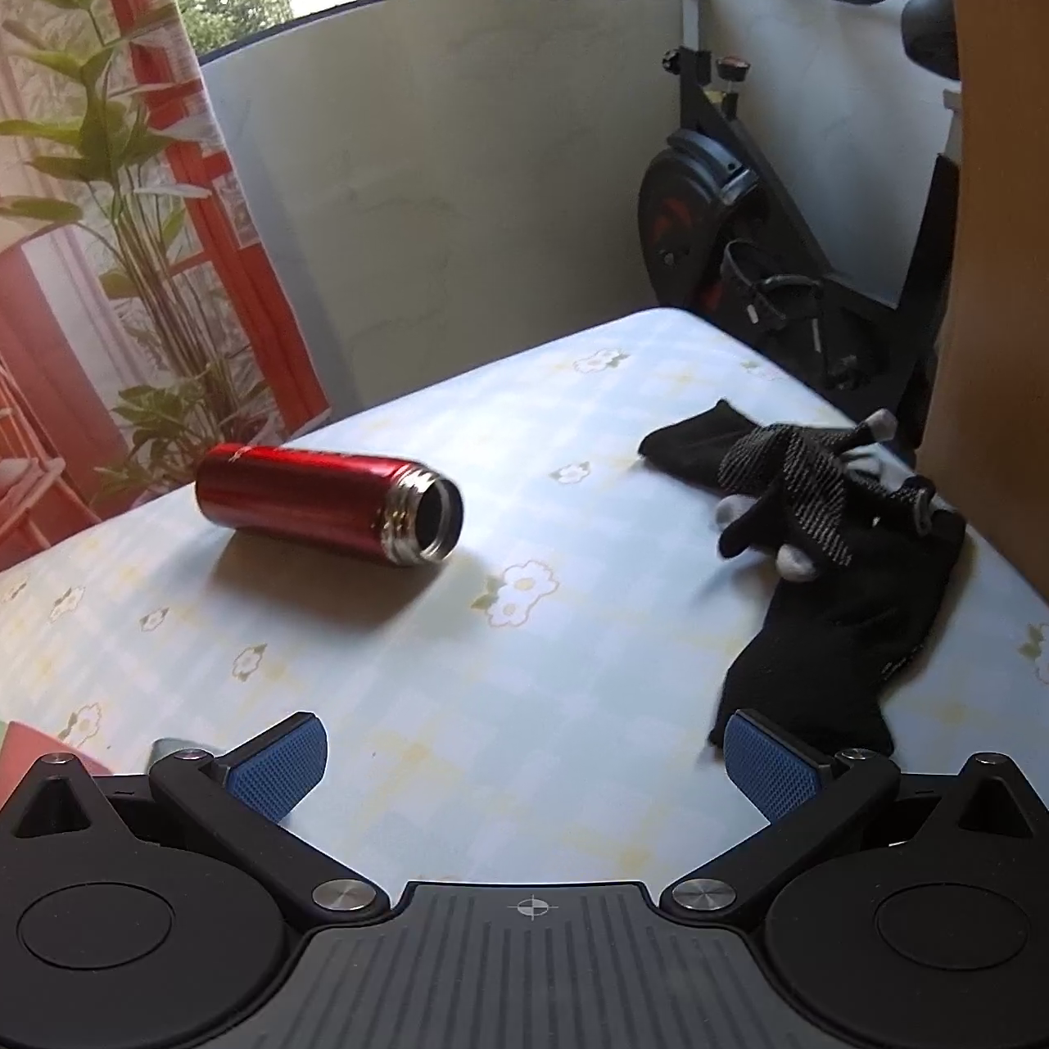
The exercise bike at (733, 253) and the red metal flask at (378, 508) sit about 61.4 centimetres from each other.
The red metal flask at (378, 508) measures 5.4 centimetres across.
